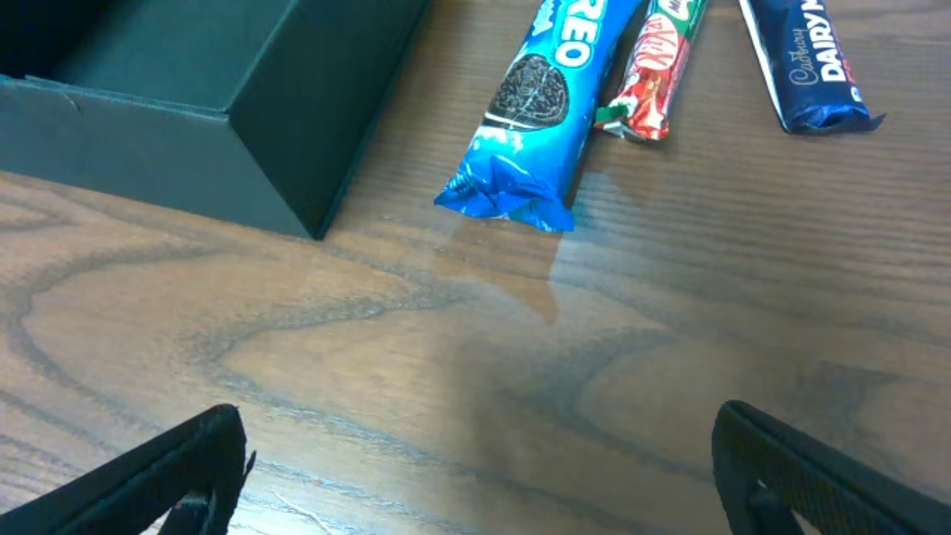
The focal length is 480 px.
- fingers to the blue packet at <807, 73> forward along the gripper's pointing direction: 160 millimeters
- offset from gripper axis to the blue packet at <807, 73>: Right: 150 millimeters, then up: 61 millimeters
